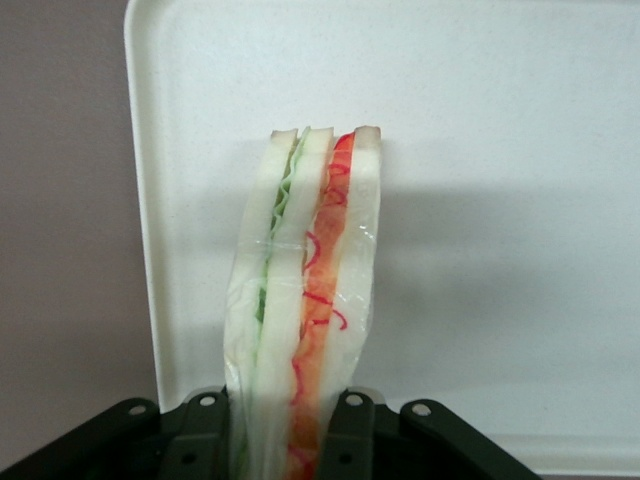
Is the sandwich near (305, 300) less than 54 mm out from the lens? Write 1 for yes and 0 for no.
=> 0
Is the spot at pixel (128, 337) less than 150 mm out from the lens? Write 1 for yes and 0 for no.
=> 0
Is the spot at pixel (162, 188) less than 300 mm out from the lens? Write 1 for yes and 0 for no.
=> 1
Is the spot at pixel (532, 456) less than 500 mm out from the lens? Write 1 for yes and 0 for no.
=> 1
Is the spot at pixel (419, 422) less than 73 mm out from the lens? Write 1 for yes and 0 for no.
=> 0
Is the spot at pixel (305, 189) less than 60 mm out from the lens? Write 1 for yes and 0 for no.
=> 0
